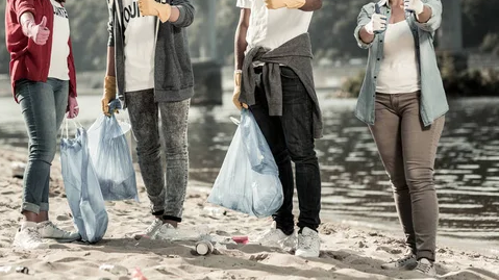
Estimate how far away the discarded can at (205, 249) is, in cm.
637.1
